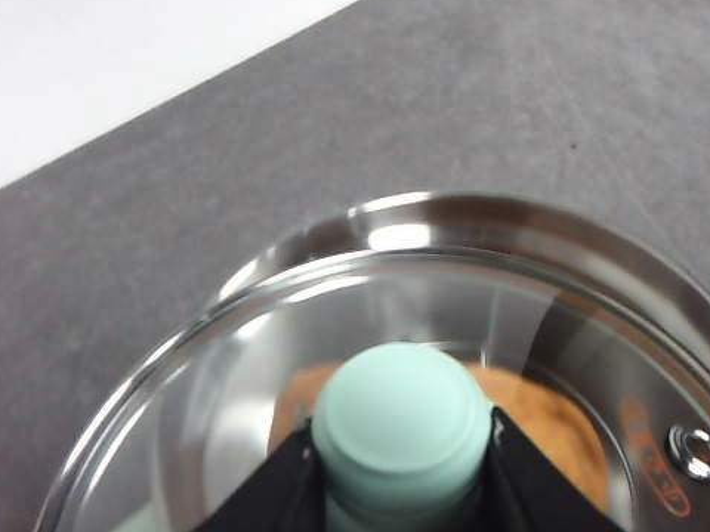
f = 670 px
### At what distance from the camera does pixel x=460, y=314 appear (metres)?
0.18 metres or so.

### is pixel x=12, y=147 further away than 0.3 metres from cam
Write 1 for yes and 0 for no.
1

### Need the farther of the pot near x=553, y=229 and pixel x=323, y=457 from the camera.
The pot near x=553, y=229 is further away.

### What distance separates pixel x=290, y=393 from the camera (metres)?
Close to 0.18 metres.

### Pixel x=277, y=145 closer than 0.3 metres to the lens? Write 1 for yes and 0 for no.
0

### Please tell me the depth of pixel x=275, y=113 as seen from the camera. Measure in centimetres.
Close to 53 centimetres.

